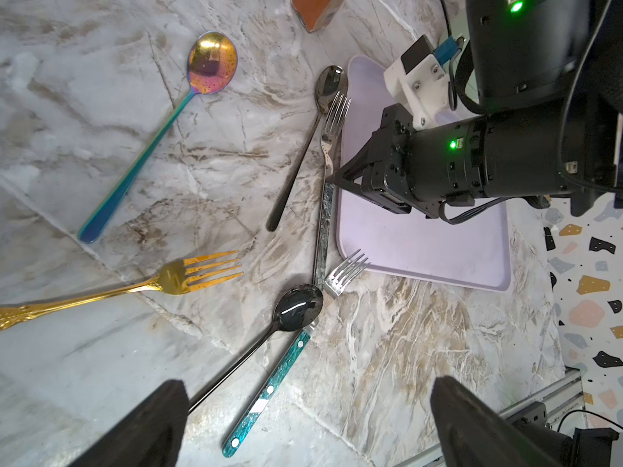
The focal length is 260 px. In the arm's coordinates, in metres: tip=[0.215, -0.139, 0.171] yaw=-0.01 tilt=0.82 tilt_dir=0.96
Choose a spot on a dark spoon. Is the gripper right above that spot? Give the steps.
Dark spoon: pixel (302, 158)
Going straight down, the gripper lands at: (217, 335)
Gap right in the image: about 0.079 m
Gap up in the image: about 0.173 m
Image right, in the arm's axes = (cos(yaw), sin(yaw)) = (cos(-0.01), sin(-0.01)) = (1.000, -0.010)
Image up, in the arm's axes = (-sin(yaw), cos(yaw)) = (0.010, 1.000)
Move = gap right * image right + gap up * image up = 0.079 * (1.000, -0.010) + 0.173 * (0.010, 1.000) = (0.081, 0.172) m
New position = tip + move = (0.215, -0.139) + (0.081, 0.172) = (0.296, 0.033) m
Length of the move = sqrt(0.081^2 + 0.172^2) = 0.190 m
Lined up (within 0.02 m)? 0.190 >= 0.02, so no
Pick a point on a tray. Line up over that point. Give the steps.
Tray: pixel (427, 250)
Going straight down, the gripper lands at: (217, 335)
Gap right in the image: about 0.288 m
Gap up in the image: about 0.091 m
Image right, in the arm's axes = (cos(yaw), sin(yaw)) = (cos(-0.01), sin(-0.01)) = (1.000, -0.010)
Image up, in the arm's axes = (-sin(yaw), cos(yaw)) = (0.010, 1.000)
Move = gap right * image right + gap up * image up = 0.288 * (1.000, -0.010) + 0.091 * (0.010, 1.000) = (0.289, 0.088) m
New position = tip + move = (0.215, -0.139) + (0.289, 0.088) = (0.504, -0.051) m
Length of the move = sqrt(0.289^2 + 0.088^2) = 0.302 m
Already lined up (within 0.02 m)? 0.302 >= 0.02, so no
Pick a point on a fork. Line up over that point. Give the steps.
Fork: pixel (323, 218)
Going straight down, the gripper lands at: (217, 335)
Gap right in the image: about 0.107 m
Gap up in the image: about 0.111 m
Image right, in the arm's axes = (cos(yaw), sin(yaw)) = (cos(-0.01), sin(-0.01)) = (1.000, -0.010)
Image up, in the arm's axes = (-sin(yaw), cos(yaw)) = (0.010, 1.000)
Move = gap right * image right + gap up * image up = 0.107 * (1.000, -0.010) + 0.111 * (0.010, 1.000) = (0.108, 0.110) m
New position = tip + move = (0.215, -0.139) + (0.108, 0.110) = (0.323, -0.029) m
Length of the move = sqrt(0.108^2 + 0.110^2) = 0.154 m
Already lined up (within 0.02 m)? 0.154 >= 0.02, so no
